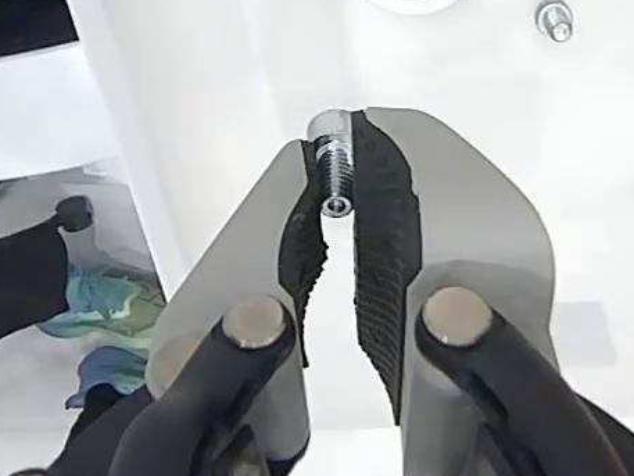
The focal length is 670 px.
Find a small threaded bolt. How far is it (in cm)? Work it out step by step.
Location: (330, 133)
Endpoints: (327, 111), (336, 217)
Apparent span = √((336 - 327)² + (217 - 111)²) = 106 px
True span ≈ 2.1 cm
Distance from the camera = focal length · true span / apparent span = 670 · 2.1 / 106 = 13.3 cm
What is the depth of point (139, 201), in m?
0.173
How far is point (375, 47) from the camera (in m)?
0.247
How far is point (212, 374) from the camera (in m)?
0.080
